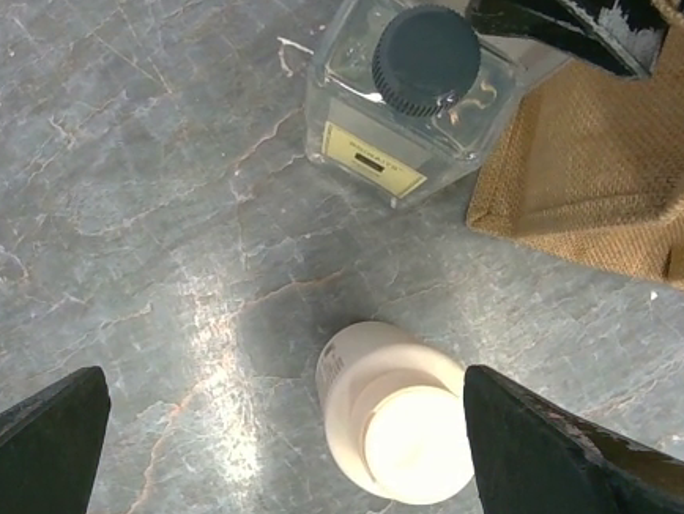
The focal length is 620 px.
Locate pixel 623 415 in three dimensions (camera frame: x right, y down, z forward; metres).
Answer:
(0.179, 0.102, 0.401)

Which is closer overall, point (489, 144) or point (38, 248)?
point (489, 144)

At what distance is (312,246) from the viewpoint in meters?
0.387

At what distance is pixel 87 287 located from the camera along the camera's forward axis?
0.376m

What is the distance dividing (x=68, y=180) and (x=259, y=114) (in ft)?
0.416

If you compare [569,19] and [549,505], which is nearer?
[549,505]

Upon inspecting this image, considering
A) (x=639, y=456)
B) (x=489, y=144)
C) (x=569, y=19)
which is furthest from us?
(x=489, y=144)

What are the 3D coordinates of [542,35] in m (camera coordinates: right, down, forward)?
(0.070, -0.077, 0.226)

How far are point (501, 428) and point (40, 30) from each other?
0.379 m

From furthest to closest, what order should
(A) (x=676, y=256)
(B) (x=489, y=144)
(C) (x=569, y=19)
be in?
1. (A) (x=676, y=256)
2. (B) (x=489, y=144)
3. (C) (x=569, y=19)

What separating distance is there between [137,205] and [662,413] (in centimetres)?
35.9

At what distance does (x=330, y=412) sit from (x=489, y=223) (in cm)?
17.7

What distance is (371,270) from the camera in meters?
0.390

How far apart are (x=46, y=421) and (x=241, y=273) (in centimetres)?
27.8

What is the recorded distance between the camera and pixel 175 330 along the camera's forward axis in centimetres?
38.0

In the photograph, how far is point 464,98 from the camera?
0.215 meters

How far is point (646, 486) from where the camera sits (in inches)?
3.07

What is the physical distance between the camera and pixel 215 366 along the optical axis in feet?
1.252

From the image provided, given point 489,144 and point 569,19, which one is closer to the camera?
point 569,19

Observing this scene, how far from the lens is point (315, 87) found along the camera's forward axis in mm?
240

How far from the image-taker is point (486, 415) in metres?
0.132

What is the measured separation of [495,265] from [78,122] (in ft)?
0.908

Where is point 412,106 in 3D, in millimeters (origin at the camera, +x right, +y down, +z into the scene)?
(23, -51, 215)
